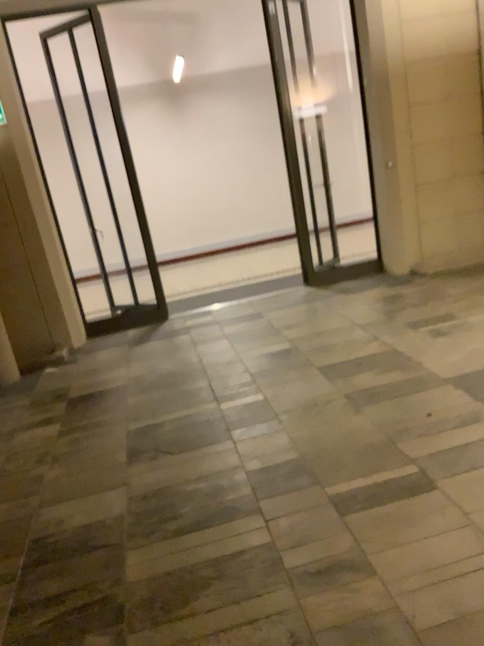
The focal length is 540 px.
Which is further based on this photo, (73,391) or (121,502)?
(73,391)

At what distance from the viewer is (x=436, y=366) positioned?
11.4 ft

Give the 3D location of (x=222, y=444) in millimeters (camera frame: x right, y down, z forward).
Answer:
(-106, 717, 3025)

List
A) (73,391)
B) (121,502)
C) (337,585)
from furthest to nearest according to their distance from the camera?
(73,391)
(121,502)
(337,585)

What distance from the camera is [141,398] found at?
384cm

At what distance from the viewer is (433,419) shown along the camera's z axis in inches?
113

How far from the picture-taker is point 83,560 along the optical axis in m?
2.28

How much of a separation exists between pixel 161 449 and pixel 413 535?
4.93 ft

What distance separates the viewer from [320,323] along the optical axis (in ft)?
15.5

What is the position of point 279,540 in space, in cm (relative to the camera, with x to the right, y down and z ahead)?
(16, 90, 218)

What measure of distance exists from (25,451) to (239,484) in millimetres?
1524

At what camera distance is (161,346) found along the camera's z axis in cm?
490

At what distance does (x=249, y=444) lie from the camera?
2971mm

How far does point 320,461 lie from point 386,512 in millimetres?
495

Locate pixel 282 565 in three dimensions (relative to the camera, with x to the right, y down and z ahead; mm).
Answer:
(157, 942, 2045)

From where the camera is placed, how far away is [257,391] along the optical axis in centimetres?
363

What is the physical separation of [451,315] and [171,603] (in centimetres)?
323

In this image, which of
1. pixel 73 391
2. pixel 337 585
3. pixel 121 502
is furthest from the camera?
pixel 73 391

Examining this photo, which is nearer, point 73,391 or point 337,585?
point 337,585

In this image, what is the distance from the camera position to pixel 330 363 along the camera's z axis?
12.6 ft

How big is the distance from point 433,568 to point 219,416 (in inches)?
66.5

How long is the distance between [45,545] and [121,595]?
56cm
